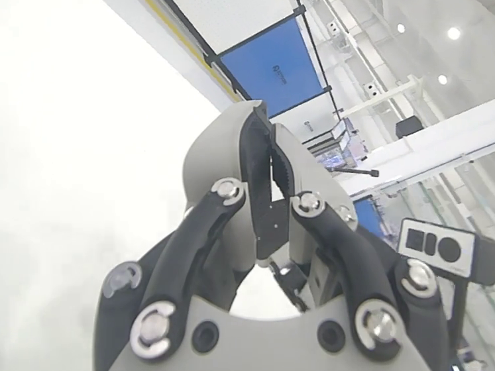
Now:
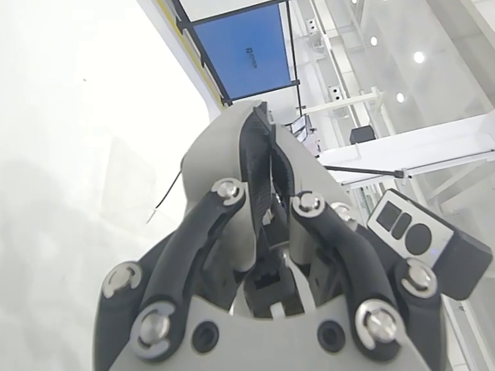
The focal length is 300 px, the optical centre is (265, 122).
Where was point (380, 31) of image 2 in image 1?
[406, 17]
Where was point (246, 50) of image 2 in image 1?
[275, 68]
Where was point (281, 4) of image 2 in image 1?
[298, 17]
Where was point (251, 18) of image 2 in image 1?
[272, 37]
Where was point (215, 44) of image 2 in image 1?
[243, 69]
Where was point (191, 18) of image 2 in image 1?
[217, 51]
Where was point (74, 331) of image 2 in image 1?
hidden
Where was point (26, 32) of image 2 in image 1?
[89, 124]
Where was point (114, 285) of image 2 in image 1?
on the gripper
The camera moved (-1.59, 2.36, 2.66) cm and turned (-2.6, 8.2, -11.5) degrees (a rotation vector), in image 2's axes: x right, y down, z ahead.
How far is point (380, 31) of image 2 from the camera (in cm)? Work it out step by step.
Match in image 1: (406, 17)
Lens distortion: small
Corrected for the turn = (406, 17) rotated by (2.6, -8.2, 11.5) degrees = (377, 33)
Shift in x = 377 - 380 = -3 px, too small to triangulate
Depth ≈ 493.7 cm
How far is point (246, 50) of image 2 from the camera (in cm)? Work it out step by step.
Match in image 1: (275, 68)
Lens distortion: small
Corrected for the turn = (275, 68) rotated by (2.6, -8.2, 11.5) degrees = (244, 53)
Shift in y = 53 - 50 = 3 px, too small to triangulate
Depth ≈ 322.5 cm
